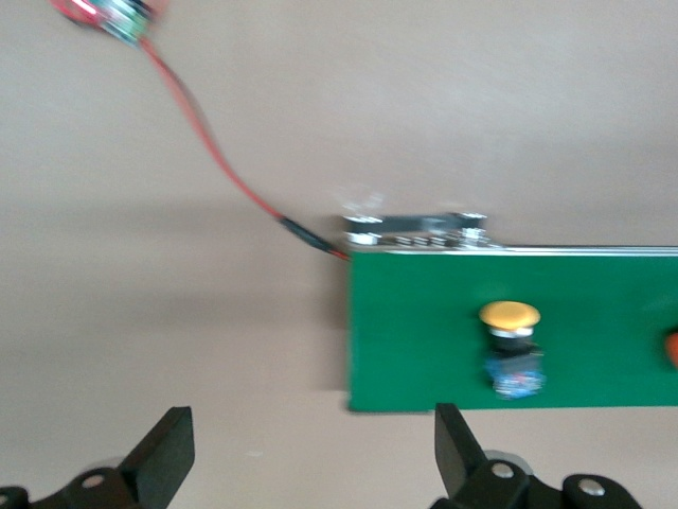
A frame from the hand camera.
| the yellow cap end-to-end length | 2in |
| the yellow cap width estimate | 1in |
